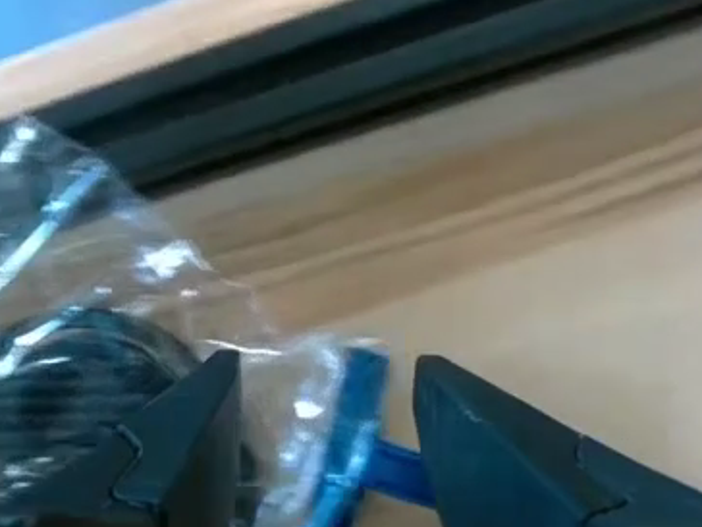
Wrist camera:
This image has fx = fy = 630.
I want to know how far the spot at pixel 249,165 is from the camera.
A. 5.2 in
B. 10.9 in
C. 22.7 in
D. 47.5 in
A
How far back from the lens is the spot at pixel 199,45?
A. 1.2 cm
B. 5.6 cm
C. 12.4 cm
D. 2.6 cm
C
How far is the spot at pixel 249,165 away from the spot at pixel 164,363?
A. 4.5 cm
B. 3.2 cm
A
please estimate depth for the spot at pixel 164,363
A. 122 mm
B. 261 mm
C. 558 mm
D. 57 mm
A
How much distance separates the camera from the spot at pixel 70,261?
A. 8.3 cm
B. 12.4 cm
B
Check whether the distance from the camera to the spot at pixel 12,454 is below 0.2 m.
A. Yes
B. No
A
